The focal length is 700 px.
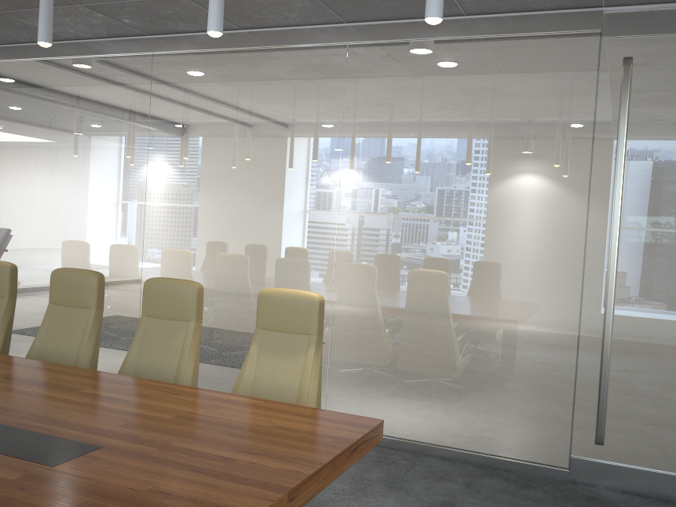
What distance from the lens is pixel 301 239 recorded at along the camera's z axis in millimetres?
6046

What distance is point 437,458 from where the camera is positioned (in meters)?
5.58

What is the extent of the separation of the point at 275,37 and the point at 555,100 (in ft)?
8.05

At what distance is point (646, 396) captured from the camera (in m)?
5.07

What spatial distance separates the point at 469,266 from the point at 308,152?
170 cm

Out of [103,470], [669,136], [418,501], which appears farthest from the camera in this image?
[669,136]

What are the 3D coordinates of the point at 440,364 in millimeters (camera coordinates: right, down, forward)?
(824, 890, 5600)

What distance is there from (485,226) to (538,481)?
195 centimetres

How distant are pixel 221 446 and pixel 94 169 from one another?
4.81m

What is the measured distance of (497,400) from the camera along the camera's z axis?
214 inches

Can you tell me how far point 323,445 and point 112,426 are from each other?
0.91 m

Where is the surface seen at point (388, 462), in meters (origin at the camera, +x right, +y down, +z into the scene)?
(0.39, 1.62, 5.41)

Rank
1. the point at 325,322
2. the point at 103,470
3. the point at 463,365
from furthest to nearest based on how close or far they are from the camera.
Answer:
the point at 325,322, the point at 463,365, the point at 103,470

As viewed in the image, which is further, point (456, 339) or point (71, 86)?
point (71, 86)

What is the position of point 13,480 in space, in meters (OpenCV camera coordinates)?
(-1.08, 0.76, 2.31)

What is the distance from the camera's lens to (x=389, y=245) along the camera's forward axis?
5.75 m

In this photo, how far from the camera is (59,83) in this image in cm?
704

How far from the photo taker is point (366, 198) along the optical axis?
5817 millimetres

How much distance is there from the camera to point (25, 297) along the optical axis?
286 inches

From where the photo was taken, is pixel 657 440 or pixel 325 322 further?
pixel 325 322

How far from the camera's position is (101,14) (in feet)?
19.5

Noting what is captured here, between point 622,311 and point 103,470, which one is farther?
point 622,311

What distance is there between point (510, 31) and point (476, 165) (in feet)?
3.42
